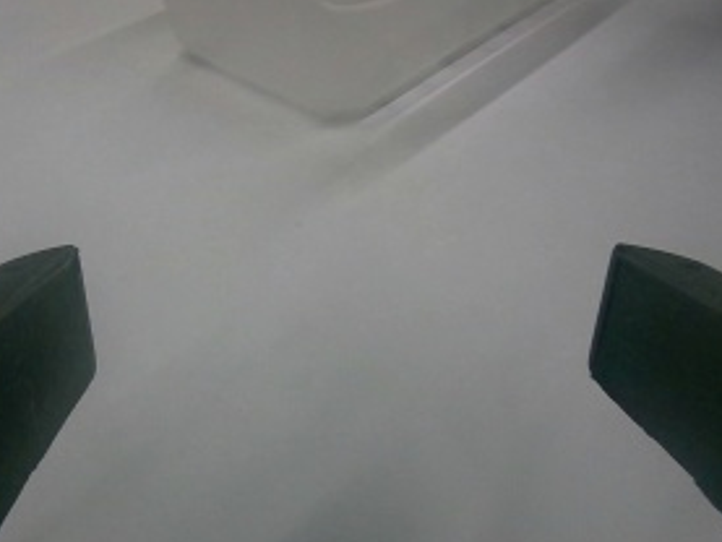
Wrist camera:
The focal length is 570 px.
Hey, which is nearer the camera, the container located at (366, 40) or point (58, 272)? point (58, 272)
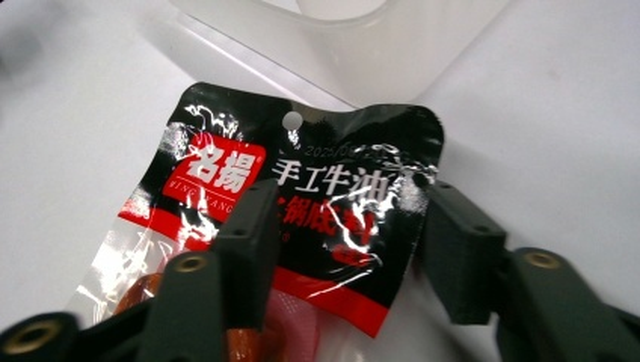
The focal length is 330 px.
Hey, which is nearer the camera, point (470, 109) or point (341, 231)? point (341, 231)
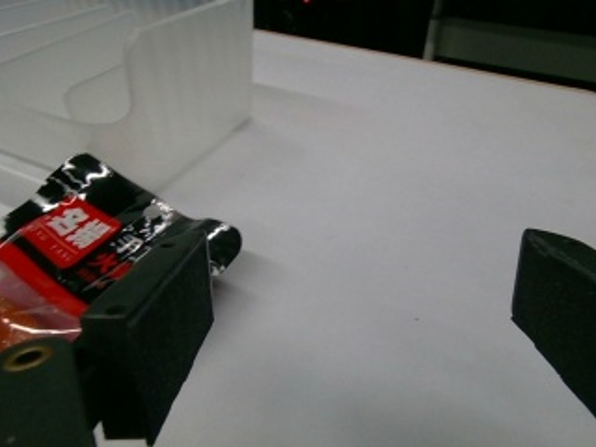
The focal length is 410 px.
Hey, which is nearer the camera, the tub wall located at (185, 75) or point (425, 328)? point (425, 328)
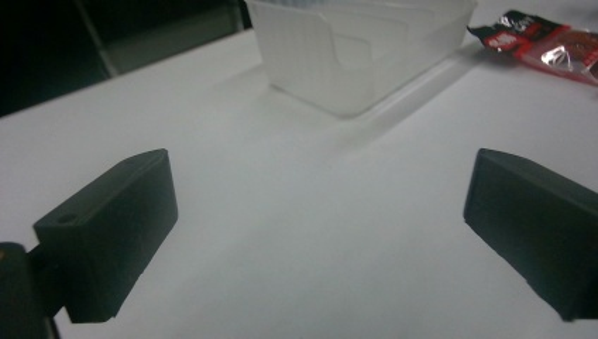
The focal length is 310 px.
Hey, which is nearer the camera, point (547, 250) or the packet located at (542, 38)? point (547, 250)
